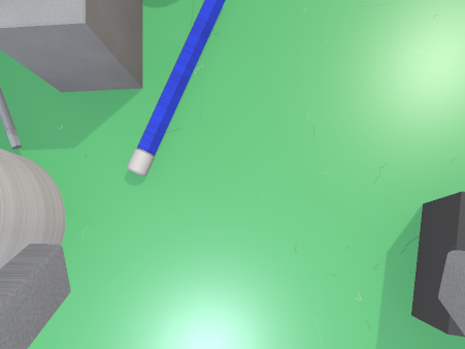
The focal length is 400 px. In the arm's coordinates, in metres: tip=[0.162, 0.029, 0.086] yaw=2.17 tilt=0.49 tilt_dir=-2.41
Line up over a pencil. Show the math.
Pencil: at (179, 77)
Where the gripper would land: (268, 258)
Offset right in the image ≈ -0.048 m
Offset up in the image ≈ 0.092 m
Image right, in the arm's axes = (cos(yaw), sin(yaw)) = (cos(2.17), sin(2.17)) = (-0.564, 0.826)
Image up, in the arm's axes = (-sin(yaw), cos(yaw)) = (-0.826, -0.564)
Move = offset right · image right + offset up · image up = -0.048 · (-0.564, 0.826) + 0.092 · (-0.826, -0.564) = (-0.049, -0.092) m
Target = tip + move = (0.162, 0.029) + (-0.049, -0.092) = (0.113, -0.063) m
Distance to move = √((-0.049)² + (-0.092)²) = 0.104 m
Lined up already (within 0.02 m)? 0.104 ≥ 0.02, so no
